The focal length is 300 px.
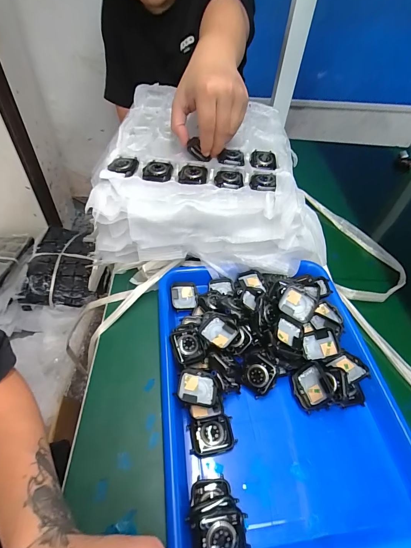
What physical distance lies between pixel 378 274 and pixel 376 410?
0.831ft

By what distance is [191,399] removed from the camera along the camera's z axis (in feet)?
1.05

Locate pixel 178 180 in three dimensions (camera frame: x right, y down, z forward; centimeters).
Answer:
(-3.5, -12.3, 39.9)

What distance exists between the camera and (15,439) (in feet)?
0.85

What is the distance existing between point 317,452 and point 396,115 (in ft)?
4.63

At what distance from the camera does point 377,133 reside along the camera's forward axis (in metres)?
1.30

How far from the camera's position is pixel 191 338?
1.180 feet

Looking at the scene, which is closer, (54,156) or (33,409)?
(33,409)

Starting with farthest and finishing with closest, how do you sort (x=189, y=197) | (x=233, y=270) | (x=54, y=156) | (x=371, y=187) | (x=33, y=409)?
(x=54, y=156), (x=371, y=187), (x=233, y=270), (x=189, y=197), (x=33, y=409)

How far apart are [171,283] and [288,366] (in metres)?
0.19

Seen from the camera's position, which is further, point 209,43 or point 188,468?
point 209,43

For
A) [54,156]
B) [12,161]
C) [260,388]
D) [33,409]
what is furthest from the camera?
[54,156]

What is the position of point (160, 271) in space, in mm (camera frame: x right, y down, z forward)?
(-64, -4, 433)

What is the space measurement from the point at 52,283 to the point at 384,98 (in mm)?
1605

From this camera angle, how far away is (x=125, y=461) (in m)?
0.31

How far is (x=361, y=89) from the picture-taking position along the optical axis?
1282mm

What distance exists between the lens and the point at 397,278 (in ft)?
1.65

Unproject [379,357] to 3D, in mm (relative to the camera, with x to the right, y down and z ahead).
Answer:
(233, 112, 404)

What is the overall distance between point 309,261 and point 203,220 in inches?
6.95

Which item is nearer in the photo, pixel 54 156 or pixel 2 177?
pixel 2 177

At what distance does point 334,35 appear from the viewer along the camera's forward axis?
1.02 m

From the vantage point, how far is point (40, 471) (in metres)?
0.24

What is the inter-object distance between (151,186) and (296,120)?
106.9 centimetres
